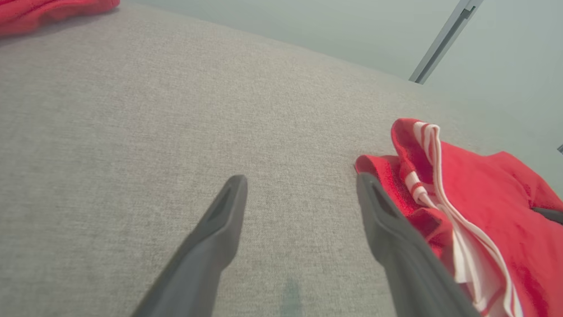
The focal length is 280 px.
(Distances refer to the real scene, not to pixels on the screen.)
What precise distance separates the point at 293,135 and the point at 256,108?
0.132 feet

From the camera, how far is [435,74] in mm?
812

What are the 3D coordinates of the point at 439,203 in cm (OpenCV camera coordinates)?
(10.8, 3.1, 18.3)

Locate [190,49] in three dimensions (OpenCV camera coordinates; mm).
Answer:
(-92, -111, 284)

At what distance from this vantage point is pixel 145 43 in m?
0.265

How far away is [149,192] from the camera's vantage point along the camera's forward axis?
0.161 metres

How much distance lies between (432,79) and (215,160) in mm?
854

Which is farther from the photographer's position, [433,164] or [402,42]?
[402,42]

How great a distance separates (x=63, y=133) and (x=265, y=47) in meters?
0.248

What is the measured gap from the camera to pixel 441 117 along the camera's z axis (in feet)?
1.180

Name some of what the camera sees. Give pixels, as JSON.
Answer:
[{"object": "garment", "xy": [507, 218]}]

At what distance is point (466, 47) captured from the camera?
0.753 m

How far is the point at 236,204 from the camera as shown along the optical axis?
0.094 metres

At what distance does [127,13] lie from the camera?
0.994 feet

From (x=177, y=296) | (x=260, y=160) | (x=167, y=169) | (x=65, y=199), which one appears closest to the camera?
(x=177, y=296)

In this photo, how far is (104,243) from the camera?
139 mm

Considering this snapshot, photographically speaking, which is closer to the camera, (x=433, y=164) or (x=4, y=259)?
(x=4, y=259)

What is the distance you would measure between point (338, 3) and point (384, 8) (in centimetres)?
12.2
